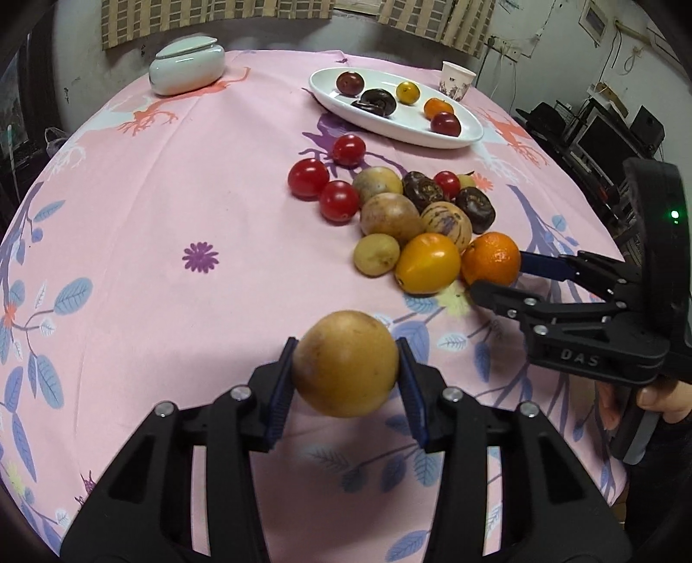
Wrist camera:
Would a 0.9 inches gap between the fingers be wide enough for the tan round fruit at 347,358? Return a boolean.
False
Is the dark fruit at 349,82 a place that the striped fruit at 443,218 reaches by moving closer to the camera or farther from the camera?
Farther
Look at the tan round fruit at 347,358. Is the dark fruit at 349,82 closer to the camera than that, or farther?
Farther
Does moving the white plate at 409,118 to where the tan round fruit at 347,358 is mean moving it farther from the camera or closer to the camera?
Closer
